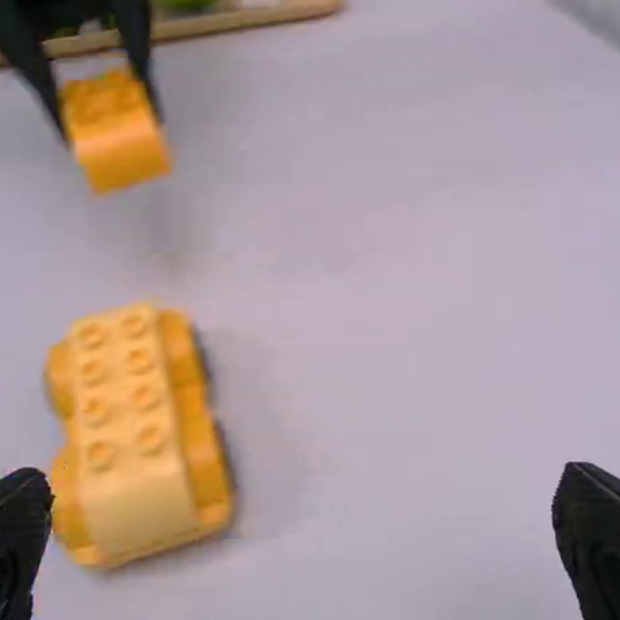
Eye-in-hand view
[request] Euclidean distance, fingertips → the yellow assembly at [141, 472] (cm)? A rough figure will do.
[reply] 9
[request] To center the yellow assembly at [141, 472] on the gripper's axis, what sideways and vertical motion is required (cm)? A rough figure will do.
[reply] left by 5, then down by 5
